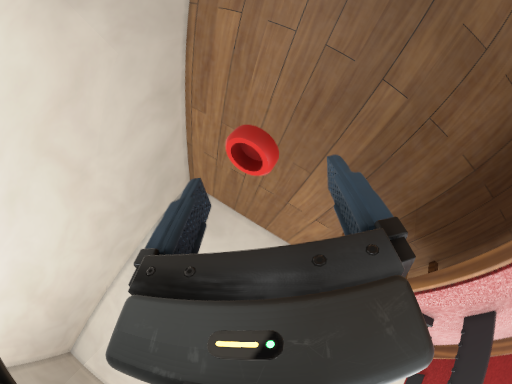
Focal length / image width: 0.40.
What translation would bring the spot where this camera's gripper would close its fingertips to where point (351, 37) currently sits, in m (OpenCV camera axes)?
(0.375, -0.610, 0.437)

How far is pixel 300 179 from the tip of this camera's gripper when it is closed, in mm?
1275

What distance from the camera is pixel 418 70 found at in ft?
1.74

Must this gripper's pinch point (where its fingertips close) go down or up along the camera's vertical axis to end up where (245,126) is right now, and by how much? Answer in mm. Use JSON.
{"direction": "up", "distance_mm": 78}

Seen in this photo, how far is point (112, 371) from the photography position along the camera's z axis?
1.10 meters

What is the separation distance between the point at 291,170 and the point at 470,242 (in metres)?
1.51

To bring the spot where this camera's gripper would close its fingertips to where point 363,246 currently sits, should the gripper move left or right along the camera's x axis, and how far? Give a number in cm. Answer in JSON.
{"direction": "right", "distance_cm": 2.8}

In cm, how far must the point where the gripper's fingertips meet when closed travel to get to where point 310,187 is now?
130.1

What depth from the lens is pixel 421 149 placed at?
76.0 centimetres

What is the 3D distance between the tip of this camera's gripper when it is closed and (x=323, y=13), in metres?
0.86

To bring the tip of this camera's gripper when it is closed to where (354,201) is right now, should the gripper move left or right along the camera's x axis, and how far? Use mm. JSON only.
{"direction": "right", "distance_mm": 41}

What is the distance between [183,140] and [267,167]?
1595 millimetres

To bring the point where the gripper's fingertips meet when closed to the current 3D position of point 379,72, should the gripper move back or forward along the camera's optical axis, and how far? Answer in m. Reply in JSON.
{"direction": "forward", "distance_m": 0.485}

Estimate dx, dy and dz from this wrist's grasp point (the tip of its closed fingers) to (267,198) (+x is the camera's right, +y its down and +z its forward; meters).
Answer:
(0.093, 0.064, 1.623)

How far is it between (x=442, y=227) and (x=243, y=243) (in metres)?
1.85

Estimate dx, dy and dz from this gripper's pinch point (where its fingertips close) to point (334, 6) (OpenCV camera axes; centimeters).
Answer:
(29.8, -71.3, 36.5)

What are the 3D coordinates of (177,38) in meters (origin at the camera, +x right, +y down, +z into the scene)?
(-0.439, -0.858, 0.859)

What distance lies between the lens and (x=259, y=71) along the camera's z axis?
0.92m

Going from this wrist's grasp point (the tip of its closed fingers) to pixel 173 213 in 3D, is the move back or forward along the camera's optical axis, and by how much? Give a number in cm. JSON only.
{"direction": "back", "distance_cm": 3.8}

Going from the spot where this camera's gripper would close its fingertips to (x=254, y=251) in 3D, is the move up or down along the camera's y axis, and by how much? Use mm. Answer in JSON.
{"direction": "down", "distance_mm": 27}
